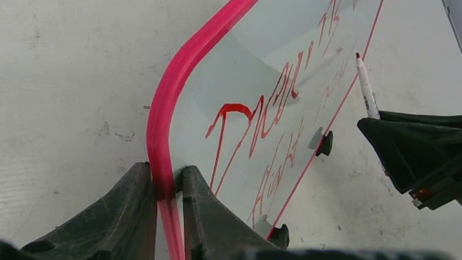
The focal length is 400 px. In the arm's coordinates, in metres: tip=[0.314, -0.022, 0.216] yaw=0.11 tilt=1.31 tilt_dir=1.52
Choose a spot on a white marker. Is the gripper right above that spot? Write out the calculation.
White marker: pixel (370, 102)
Where the gripper would land: (50, 231)
Offset right in the image ≈ 0.274 m
Offset up in the image ≈ 0.133 m
Image right, in the arm's axes = (cos(yaw), sin(yaw)) = (cos(0.11), sin(0.11)) = (0.994, 0.110)
Image up, in the arm's axes = (-sin(yaw), cos(yaw)) = (-0.110, 0.994)
Move = offset right × image right + offset up × image up = 0.274 × (0.994, 0.110) + 0.133 × (-0.110, 0.994) = (0.258, 0.162) m
Target = tip + move = (0.314, -0.022) + (0.258, 0.162) = (0.572, 0.140) m
Distance to move = √(0.258² + 0.162²) = 0.305 m
Lined up (within 0.02 m)? 0.305 ≥ 0.02, so no
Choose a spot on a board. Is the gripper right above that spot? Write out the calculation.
Board: pixel (256, 81)
Where the gripper would land: (50, 231)
Offset right in the image ≈ 0.040 m
Offset up in the image ≈ 0.045 m
Image right, in the arm's axes = (cos(yaw), sin(yaw)) = (cos(0.11), sin(0.11)) = (0.994, 0.110)
Image up, in the arm's axes = (-sin(yaw), cos(yaw)) = (-0.110, 0.994)
Move = offset right × image right + offset up × image up = 0.040 × (0.994, 0.110) + 0.045 × (-0.110, 0.994) = (0.035, 0.049) m
Target = tip + move = (0.314, -0.022) + (0.035, 0.049) = (0.349, 0.027) m
Distance to move = √(0.035² + 0.049²) = 0.060 m
Lined up (within 0.02 m)? 0.060 ≥ 0.02, so no
